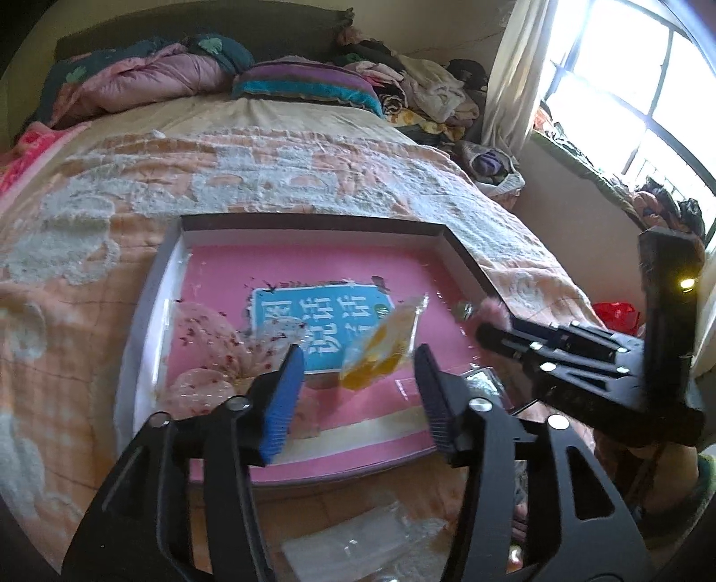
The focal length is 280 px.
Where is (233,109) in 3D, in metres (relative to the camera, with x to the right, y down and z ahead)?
(-0.383, -0.545, 0.666)

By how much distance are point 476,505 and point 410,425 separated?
0.466 ft

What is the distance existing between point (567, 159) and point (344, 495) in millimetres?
1851

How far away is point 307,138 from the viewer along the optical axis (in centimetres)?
53.4

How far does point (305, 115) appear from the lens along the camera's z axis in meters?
0.720

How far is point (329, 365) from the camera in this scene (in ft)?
0.632

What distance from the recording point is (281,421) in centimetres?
8.2

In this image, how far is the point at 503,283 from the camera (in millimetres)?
318

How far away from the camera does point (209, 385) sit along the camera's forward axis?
132 millimetres

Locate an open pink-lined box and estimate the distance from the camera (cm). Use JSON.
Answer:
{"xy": [170, 250], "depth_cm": 20.3}

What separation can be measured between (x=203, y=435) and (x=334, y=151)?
1.810ft

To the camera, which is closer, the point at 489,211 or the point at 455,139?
the point at 489,211

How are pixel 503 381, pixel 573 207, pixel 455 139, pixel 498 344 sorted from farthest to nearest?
1. pixel 455 139
2. pixel 573 207
3. pixel 503 381
4. pixel 498 344

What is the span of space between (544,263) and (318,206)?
15.20 inches

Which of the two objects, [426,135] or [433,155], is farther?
[426,135]

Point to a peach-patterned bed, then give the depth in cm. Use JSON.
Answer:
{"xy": [313, 179], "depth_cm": 40.5}

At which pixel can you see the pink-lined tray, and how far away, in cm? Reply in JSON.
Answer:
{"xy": [309, 224], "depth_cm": 27.4}

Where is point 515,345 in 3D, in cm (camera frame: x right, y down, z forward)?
(10.2, 3.9, 15.5)

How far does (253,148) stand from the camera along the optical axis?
1.445ft

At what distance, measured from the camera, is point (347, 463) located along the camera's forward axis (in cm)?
14.4
